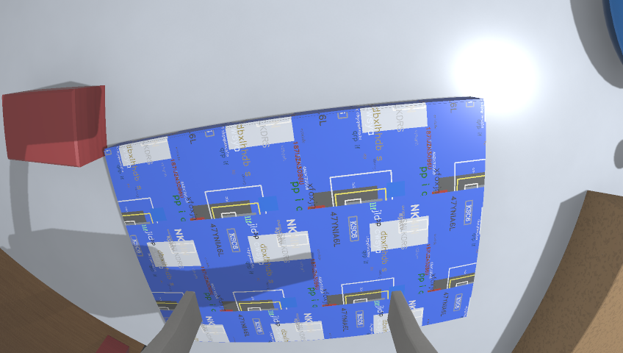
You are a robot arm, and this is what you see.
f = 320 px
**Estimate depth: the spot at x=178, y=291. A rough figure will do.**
19 cm

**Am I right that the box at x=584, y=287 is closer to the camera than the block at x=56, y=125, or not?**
no

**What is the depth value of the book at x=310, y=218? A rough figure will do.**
17 cm

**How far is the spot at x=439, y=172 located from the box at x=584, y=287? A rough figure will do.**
17 cm

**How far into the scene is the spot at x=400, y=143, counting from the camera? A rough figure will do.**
16 cm

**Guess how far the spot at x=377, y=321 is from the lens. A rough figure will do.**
20 cm

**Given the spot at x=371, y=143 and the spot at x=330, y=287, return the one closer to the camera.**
the spot at x=371, y=143

